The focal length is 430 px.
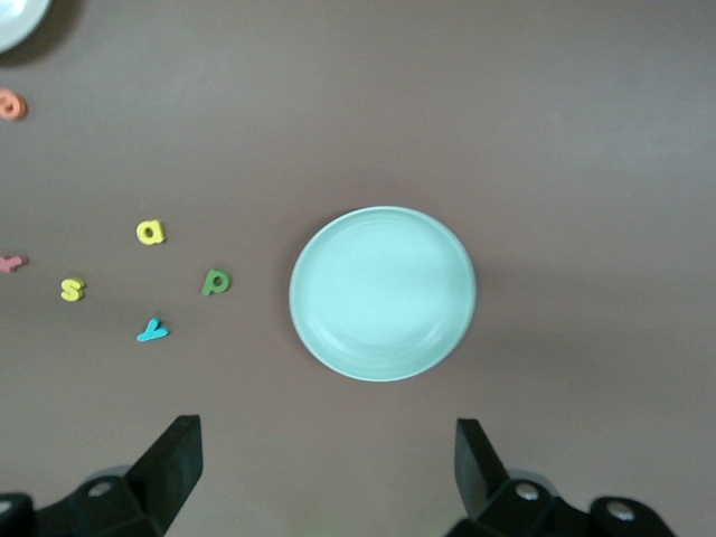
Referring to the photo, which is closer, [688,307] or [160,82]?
[160,82]

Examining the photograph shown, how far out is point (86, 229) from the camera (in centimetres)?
46.5

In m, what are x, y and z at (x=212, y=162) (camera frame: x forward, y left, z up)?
(0.452, 0.156, 0.113)

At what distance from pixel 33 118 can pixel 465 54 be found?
1.455 feet

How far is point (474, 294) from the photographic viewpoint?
470mm

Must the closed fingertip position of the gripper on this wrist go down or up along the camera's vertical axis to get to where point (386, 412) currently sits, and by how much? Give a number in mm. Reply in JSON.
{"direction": "down", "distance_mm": 114}

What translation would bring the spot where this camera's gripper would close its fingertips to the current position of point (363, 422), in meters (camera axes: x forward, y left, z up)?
(0.369, -0.014, -0.128)

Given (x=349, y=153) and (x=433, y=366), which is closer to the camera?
(x=349, y=153)

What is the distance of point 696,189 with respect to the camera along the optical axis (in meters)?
0.474

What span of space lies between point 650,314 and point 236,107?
523mm

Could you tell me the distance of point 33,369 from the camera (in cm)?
50.3

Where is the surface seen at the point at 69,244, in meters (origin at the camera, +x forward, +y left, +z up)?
(0.468, 0.318, 0.028)

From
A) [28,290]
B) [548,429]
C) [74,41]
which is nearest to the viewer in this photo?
[74,41]

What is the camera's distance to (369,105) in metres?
0.443

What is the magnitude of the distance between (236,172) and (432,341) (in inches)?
11.18

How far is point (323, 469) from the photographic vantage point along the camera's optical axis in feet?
1.795

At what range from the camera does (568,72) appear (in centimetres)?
44.0

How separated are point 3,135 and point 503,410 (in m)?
0.632

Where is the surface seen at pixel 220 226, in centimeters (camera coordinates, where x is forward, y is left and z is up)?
(46.9, 15.2, 4.7)

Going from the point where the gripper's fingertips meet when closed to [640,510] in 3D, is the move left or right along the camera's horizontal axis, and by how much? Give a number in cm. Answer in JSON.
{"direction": "right", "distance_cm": 7.3}

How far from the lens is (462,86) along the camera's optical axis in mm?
441

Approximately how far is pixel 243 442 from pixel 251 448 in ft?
0.040

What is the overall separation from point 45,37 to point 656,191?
65.1 cm

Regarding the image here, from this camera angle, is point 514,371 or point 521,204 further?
point 514,371

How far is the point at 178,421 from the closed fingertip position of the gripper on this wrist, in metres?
0.055

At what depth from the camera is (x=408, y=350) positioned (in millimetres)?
501

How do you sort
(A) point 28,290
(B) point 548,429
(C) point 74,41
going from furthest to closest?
1. (B) point 548,429
2. (A) point 28,290
3. (C) point 74,41
